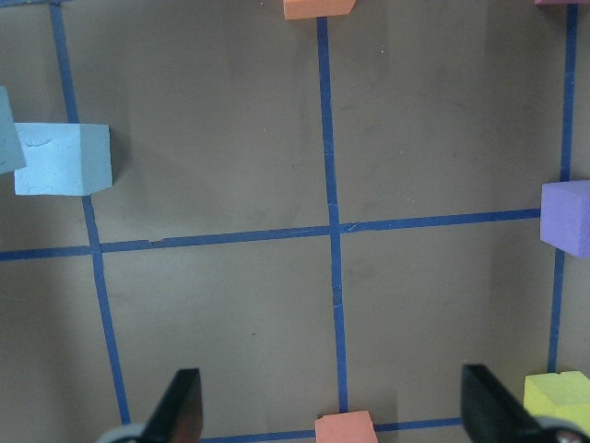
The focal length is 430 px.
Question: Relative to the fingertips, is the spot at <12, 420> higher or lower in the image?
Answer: In the image, the spot at <12, 420> appears lower than the fingertips.

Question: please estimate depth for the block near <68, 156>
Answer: Looks like 35.6 cm.

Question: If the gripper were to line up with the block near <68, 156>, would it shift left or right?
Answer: Should be left.

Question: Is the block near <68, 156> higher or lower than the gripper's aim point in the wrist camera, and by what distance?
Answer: 9.0 cm up relative to the gripper axis.

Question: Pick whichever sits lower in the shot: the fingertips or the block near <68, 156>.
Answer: In the shot, the fingertips appear lower than the block near <68, 156>.

